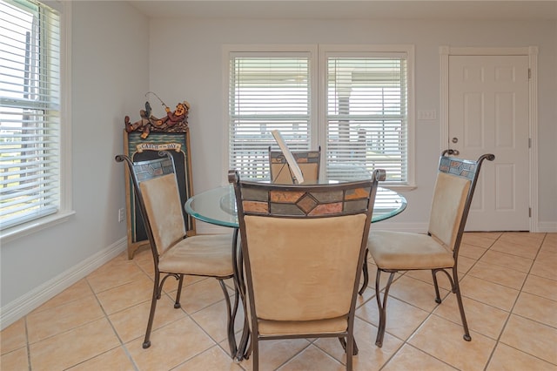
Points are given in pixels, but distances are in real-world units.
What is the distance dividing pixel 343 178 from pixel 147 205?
2.24 meters

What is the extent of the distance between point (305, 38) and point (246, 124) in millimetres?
1199

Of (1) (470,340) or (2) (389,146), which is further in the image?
(2) (389,146)

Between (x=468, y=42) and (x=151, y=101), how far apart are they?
3759 millimetres

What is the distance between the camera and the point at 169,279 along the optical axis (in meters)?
2.18

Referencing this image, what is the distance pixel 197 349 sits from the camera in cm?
140

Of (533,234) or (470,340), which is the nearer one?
(470,340)

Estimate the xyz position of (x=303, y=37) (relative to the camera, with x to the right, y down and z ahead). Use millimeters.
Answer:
(288, -1711, 3152)

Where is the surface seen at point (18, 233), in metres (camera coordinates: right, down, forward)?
(-1.58, 0.29, 1.65)

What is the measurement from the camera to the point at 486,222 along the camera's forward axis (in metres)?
3.26

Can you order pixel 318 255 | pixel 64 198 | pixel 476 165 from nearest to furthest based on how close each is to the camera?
pixel 318 255 → pixel 476 165 → pixel 64 198

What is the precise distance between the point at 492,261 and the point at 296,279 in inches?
95.4

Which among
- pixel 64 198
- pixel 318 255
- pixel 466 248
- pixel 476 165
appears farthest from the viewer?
pixel 466 248

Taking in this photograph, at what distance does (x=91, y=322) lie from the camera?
1622mm

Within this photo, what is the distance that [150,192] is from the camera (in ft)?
4.78

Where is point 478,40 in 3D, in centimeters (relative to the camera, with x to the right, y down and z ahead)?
(233, -169, 317)

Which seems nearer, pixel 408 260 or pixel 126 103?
pixel 408 260

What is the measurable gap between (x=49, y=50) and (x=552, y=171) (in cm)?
509

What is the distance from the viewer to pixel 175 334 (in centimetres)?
152

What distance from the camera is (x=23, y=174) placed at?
1792 millimetres

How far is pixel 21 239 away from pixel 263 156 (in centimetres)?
221

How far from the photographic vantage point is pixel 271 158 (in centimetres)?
258

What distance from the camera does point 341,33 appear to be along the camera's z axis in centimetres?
315
